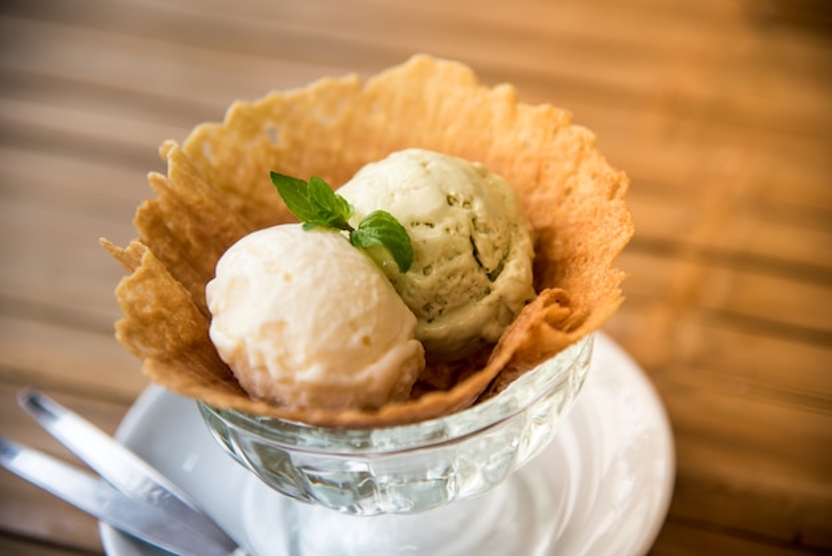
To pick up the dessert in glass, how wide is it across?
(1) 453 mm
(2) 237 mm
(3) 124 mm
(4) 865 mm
(3) 124 mm
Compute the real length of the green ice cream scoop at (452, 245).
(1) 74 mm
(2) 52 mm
(2) 52 mm
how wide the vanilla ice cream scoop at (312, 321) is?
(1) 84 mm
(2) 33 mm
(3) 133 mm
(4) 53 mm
(4) 53 mm
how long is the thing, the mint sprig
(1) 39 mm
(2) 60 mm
(1) 39 mm
